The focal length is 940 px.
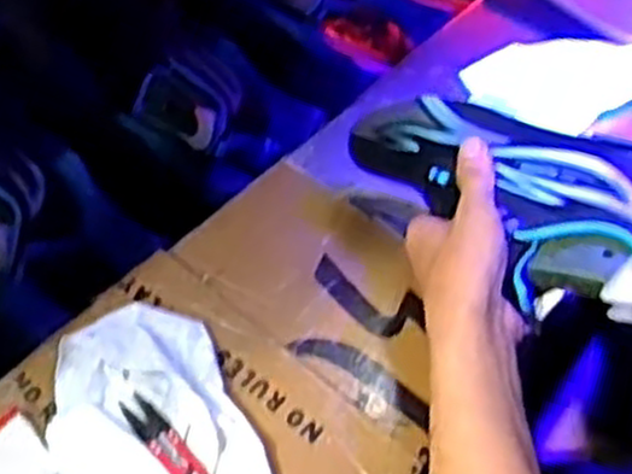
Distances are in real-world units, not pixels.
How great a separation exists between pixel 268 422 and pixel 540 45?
431 mm

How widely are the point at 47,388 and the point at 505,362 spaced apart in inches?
12.14

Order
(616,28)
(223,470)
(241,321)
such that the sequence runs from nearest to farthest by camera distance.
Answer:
(223,470)
(241,321)
(616,28)

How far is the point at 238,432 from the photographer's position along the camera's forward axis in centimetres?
61.7

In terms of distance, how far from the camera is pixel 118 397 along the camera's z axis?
63.1 cm

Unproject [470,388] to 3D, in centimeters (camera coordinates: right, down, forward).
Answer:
(8.4, 8.2, 52.6)

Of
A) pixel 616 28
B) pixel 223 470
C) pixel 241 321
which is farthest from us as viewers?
pixel 616 28

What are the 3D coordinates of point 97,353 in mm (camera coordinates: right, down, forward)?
(-150, 79, 641)

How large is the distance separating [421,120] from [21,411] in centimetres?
33.1

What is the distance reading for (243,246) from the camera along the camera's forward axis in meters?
0.72

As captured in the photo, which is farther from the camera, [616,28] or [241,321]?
[616,28]

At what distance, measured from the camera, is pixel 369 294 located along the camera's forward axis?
2.278ft

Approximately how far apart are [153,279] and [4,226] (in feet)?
0.44

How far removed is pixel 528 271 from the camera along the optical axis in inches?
23.20

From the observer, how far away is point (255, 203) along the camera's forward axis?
29.05 inches

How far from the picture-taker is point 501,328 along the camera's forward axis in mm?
557

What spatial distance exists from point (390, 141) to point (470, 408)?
21.0 cm

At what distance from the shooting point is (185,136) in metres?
0.80

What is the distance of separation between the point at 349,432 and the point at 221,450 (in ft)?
0.28

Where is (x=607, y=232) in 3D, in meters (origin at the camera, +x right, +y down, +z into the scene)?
(0.171, -0.004, 0.566)

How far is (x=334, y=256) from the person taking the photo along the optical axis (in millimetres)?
713
